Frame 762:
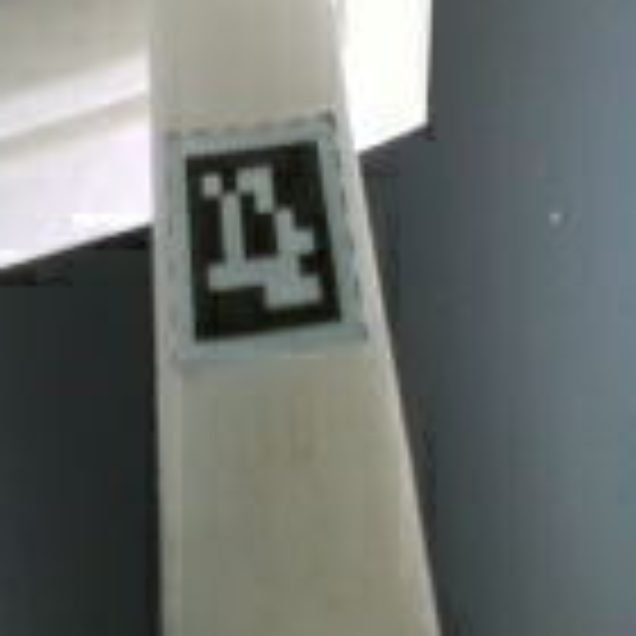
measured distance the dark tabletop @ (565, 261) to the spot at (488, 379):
41 mm.
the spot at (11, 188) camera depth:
184 mm.
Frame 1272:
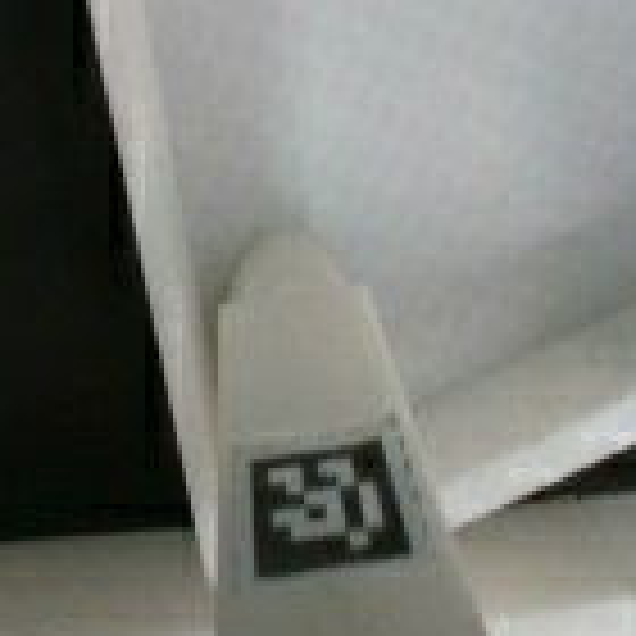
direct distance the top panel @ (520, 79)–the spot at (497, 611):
70 mm.
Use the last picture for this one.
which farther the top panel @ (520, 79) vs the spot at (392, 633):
The top panel @ (520, 79).
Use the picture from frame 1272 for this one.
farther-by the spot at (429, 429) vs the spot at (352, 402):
61 mm.
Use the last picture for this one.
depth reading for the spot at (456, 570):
91 mm.
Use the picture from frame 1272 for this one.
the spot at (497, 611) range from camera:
171 mm.
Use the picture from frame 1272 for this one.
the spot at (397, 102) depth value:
172 mm.
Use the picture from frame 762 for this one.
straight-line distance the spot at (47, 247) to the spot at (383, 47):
95 mm.
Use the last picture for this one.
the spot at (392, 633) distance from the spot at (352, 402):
38 mm.
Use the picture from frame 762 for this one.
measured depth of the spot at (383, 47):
185 mm.
